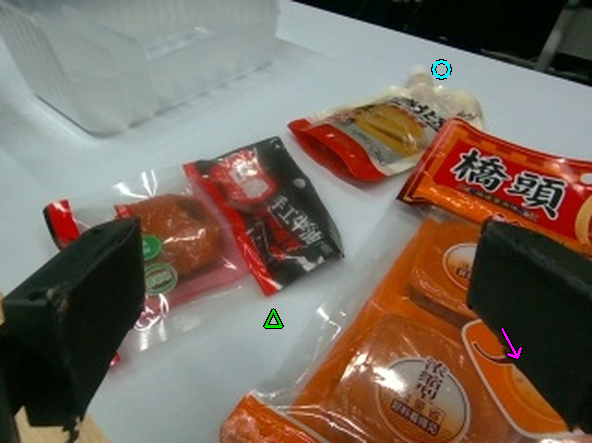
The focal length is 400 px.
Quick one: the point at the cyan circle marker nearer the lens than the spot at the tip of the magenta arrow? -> no
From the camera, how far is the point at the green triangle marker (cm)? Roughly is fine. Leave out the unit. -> 20
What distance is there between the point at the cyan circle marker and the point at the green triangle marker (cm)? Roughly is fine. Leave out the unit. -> 35
